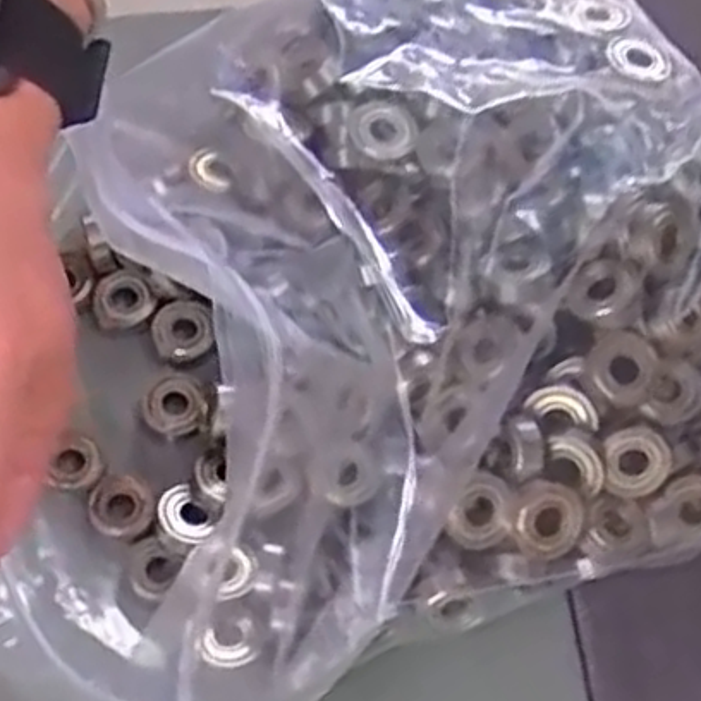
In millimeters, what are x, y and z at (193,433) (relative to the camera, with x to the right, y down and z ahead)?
(-50, 27, 355)

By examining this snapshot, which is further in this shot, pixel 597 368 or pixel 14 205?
pixel 597 368

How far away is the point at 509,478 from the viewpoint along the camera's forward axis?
0.313 meters

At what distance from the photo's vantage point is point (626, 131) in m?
0.333

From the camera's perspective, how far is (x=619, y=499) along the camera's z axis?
323mm

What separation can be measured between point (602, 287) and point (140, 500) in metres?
0.151

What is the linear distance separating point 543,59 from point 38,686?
0.240 meters

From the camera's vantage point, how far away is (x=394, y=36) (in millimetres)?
326

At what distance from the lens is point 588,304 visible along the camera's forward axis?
32.3 centimetres

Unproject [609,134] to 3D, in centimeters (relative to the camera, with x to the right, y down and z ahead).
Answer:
(7.5, -6.2, 32.9)

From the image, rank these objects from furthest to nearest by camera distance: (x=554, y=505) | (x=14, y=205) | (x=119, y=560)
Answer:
1. (x=119, y=560)
2. (x=554, y=505)
3. (x=14, y=205)

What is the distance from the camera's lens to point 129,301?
373mm

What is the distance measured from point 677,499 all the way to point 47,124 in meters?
0.208

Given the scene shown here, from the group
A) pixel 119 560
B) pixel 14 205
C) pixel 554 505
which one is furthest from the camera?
pixel 119 560

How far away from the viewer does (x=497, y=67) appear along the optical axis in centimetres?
33.8

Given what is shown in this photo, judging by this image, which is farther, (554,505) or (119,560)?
(119,560)

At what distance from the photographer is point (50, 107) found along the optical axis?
0.289 meters

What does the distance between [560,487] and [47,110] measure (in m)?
0.170

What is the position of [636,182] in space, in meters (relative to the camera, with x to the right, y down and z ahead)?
(0.082, -0.048, 0.323)

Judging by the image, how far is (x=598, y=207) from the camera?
1.070ft

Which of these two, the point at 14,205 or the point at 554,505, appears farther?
the point at 554,505

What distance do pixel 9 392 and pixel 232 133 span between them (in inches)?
5.41

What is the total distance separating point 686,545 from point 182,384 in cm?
16.1
